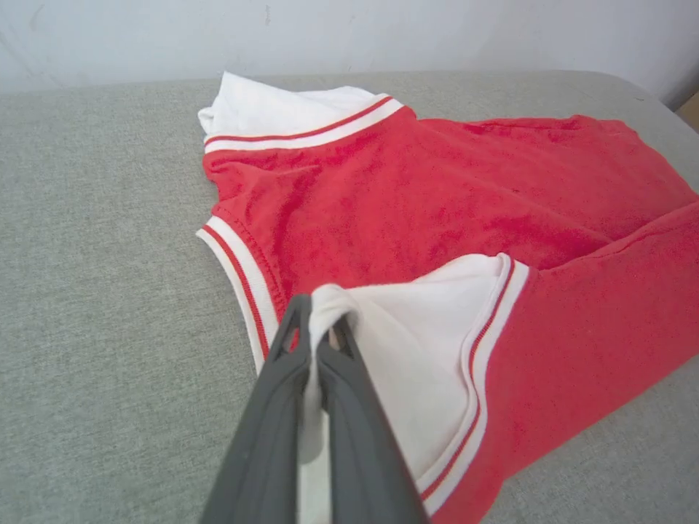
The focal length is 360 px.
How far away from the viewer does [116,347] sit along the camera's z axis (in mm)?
159

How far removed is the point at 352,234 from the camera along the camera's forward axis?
0.217m

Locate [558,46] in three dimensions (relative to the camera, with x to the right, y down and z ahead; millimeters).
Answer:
(356, -369, 613)

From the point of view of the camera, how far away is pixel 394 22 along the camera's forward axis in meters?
0.463

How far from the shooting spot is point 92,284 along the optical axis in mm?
172

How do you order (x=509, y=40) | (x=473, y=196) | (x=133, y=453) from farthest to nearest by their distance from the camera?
(x=509, y=40) > (x=473, y=196) > (x=133, y=453)

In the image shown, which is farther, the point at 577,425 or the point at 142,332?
the point at 577,425

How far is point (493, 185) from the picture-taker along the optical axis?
0.886 feet

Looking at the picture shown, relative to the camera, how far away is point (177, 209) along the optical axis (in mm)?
208

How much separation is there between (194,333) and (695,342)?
318 millimetres

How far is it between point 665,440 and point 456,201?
18.8 cm

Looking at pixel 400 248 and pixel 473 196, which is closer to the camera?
pixel 400 248

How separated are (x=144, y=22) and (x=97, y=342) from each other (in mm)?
361

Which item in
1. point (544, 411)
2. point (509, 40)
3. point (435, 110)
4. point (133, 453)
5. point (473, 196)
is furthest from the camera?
point (509, 40)

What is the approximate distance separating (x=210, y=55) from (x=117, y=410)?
40.9 cm

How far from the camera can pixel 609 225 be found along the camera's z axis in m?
0.284

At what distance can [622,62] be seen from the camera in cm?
71.5

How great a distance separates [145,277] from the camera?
0.180 m

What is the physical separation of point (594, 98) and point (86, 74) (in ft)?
1.948

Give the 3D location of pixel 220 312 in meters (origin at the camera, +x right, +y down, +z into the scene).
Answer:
(-0.065, 0.026, 0.178)

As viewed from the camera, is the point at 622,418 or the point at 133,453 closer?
the point at 133,453

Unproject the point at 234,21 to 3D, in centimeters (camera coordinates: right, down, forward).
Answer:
(-12.9, -27.1, 38.5)

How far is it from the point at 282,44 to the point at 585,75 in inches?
15.95
